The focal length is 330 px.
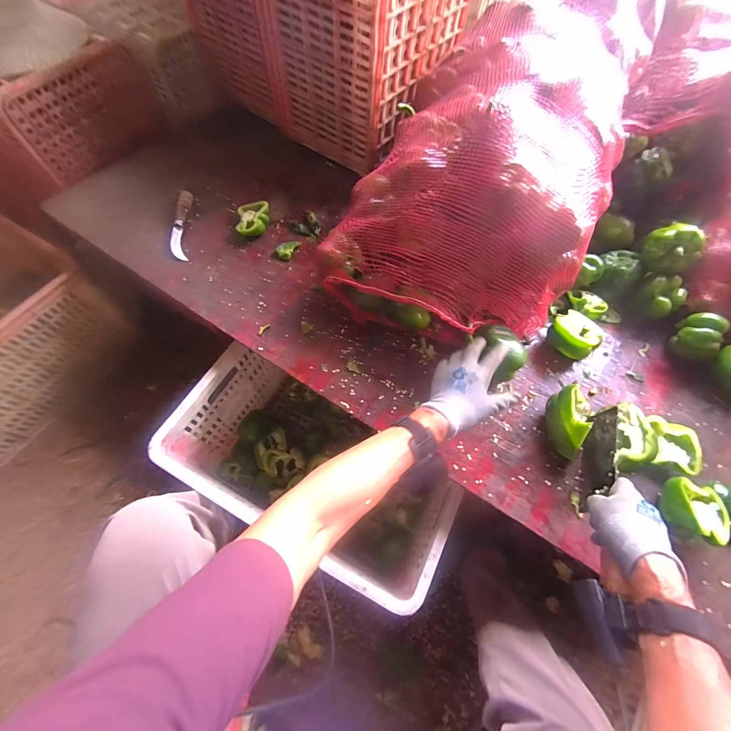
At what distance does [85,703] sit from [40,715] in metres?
0.016

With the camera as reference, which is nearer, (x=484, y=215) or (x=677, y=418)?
(x=484, y=215)

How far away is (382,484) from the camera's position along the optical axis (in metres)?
0.363

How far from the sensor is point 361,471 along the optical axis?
1.172 feet

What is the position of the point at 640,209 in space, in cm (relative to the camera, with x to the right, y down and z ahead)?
(64.3, -36.5, 77.1)

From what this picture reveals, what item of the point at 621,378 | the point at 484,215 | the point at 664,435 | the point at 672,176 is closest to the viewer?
the point at 484,215

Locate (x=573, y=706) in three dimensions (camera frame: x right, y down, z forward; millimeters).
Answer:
(244, 401, 387)

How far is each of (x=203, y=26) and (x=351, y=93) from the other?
57.5cm

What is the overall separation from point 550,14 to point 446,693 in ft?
4.163

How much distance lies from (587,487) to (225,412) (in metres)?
0.714

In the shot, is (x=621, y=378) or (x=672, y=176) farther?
(x=672, y=176)

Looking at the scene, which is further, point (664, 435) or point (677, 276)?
point (677, 276)

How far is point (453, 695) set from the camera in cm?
68.0

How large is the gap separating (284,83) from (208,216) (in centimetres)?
37.5

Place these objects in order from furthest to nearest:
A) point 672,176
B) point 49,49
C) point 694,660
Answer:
point 49,49 > point 672,176 > point 694,660

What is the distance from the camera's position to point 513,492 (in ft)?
1.650

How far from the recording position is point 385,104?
70.3cm

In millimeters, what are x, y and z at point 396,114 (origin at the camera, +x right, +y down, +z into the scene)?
(70, -569, 747)

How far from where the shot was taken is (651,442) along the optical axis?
0.476m

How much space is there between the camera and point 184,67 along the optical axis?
3.196ft

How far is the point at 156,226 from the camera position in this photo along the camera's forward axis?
771mm

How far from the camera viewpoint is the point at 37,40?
0.789m

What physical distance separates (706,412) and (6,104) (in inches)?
66.80
